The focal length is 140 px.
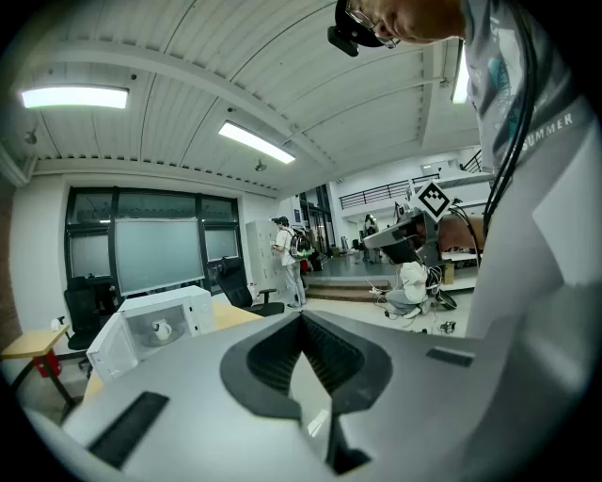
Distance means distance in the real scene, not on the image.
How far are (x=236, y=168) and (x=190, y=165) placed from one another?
36.72 inches

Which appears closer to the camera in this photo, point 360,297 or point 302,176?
point 360,297

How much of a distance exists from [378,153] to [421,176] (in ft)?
16.128

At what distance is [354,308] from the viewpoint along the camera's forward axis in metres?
2.288

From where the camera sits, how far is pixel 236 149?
2084 mm

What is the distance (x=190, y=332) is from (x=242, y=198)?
3.383m

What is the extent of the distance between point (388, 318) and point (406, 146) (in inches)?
134.93

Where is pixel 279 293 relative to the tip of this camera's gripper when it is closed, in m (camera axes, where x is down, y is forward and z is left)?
(1.190, 3.179, 0.555)

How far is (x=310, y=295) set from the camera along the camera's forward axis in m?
3.110

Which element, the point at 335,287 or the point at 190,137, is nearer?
the point at 190,137

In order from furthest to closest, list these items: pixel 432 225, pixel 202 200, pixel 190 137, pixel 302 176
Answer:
pixel 302 176 > pixel 202 200 > pixel 190 137 > pixel 432 225

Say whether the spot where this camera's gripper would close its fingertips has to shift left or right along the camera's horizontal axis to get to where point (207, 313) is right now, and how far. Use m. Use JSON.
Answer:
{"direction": "left", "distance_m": 0.504}

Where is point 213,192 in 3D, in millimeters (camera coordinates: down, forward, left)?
(-1153, 2902, 2064)

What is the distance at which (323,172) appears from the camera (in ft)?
11.296

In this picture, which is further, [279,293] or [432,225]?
[279,293]

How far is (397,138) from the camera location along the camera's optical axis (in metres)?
2.237

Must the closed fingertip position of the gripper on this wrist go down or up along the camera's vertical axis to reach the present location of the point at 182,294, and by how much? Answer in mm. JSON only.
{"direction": "down", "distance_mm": 226}

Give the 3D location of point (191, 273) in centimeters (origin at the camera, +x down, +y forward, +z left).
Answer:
(66.0, 248.2, 231.4)

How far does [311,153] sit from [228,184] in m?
2.017

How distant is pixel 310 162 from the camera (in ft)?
9.899

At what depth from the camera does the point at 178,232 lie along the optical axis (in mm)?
2349

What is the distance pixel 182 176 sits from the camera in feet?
6.893

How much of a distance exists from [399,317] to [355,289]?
122.5cm

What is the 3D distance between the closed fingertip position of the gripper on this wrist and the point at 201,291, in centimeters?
81.2

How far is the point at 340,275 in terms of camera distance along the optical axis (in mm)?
3622

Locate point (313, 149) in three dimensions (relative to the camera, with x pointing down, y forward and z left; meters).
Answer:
(-1.710, 2.340, -0.206)

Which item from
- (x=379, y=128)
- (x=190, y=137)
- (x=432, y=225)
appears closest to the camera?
(x=432, y=225)
